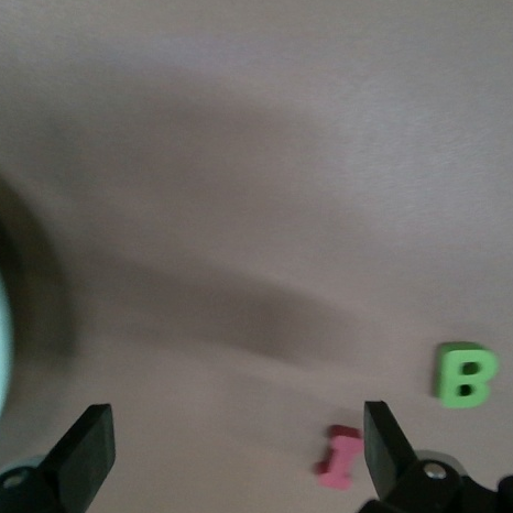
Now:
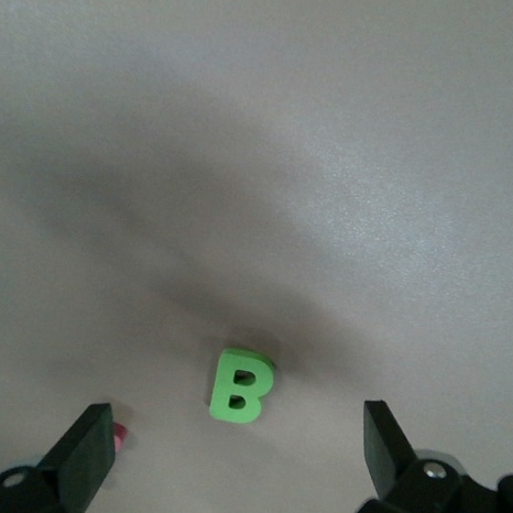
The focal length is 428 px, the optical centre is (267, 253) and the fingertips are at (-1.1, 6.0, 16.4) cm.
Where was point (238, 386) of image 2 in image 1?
[464, 376]
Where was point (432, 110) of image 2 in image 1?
out of view
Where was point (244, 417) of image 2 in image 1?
[474, 402]
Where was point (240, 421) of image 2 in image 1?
[469, 405]
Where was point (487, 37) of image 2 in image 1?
out of view
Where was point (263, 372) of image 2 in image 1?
[487, 359]
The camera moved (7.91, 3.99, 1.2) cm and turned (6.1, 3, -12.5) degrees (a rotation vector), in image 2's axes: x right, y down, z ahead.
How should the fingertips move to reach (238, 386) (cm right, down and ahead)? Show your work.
Same point in image 1: (464, 376)
Lens distortion: small
Without the rotation = (464, 376) rotated by (-6.1, -3, 12.5) degrees = (409, 462)
Shift in x = 409 - 238 = 171 px
Pixels from centre = 409 - 267 = 142 px
Depth = (focal length * move right - pixels from centre * move ahead) / shift = (428 * 7.91 - 142 * 1.2) / 171 = (3385.48 - 170.4) / 171 = 3215.08 / 171 = 18.8 cm
Right of the camera = (x - centre x) * depth / focal length = (238 - 267) * 18.8 / 428 = -1.3 cm
Down from the camera = (y - centre y) * depth / focal length = (386 - 253) * 18.8 / 428 = 5.8 cm
From the fingertips = (right, down, depth) - fingertips = (-1.3, 5.8, 18.8) - (-1.1, 6.0, 16.4) = (-0.2, -0.2, 2.4) cm
Between the fingers? no
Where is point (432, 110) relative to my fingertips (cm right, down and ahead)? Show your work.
Same point in image 1: out of view, so can't triangulate
Depth: about 17.4 cm
Right of the camera = (x - centre x) * depth / focal length = (432 - 267) * 17.4 / 428 = 6.7 cm
Down from the camera = (y - centre y) * depth / focal length = (110 - 253) * 17.4 / 428 = -5.8 cm
From the fingertips = (right, down, depth) - fingertips = (6.7, -5.8, 17.4) - (-1.1, 6.0, 16.4) = (7.8, -11.8, 1.0) cm
Between the fingers? no
